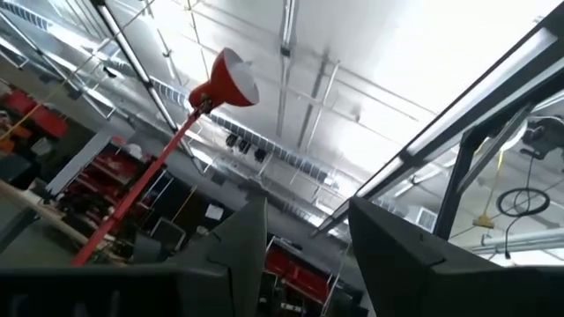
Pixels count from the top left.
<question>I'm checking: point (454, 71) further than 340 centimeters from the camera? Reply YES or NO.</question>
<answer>NO</answer>
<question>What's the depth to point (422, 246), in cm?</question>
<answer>about 6.7 centimeters</answer>
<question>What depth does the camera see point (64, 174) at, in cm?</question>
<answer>about 451.0 centimeters</answer>
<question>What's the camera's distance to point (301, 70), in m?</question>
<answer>about 2.347 meters</answer>
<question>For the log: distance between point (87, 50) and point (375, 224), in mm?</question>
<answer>about 4711 millimeters</answer>
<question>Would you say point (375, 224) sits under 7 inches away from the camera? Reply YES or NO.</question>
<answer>YES</answer>
